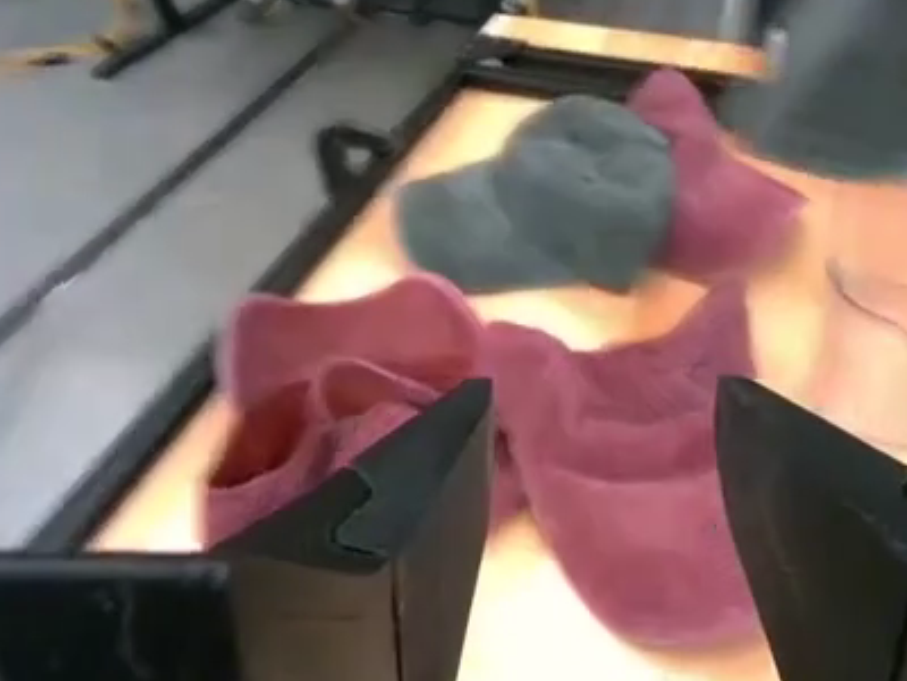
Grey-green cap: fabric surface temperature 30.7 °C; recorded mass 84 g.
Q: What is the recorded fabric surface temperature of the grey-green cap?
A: The recorded fabric surface temperature of the grey-green cap is 30.7 °C.
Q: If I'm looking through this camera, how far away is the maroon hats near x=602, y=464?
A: Around 37 cm
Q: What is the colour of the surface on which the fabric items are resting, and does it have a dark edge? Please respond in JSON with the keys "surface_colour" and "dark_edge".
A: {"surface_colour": "light tan", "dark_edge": true}
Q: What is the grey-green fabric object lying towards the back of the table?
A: A baseball cap
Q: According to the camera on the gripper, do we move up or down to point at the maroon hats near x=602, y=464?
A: Down
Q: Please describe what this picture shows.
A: Several maroon caps and a grey-green cap lie on a light tan tabletop with a dark edge, with the dark jaws of a gripper in the foreground.
